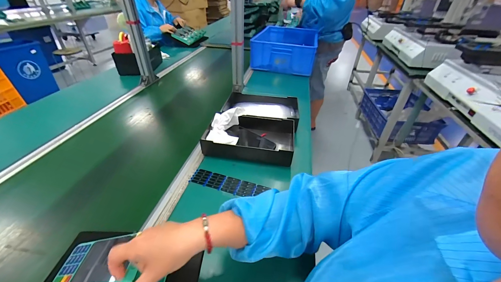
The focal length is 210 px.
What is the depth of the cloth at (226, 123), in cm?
65.5
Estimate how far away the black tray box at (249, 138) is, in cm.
63.6
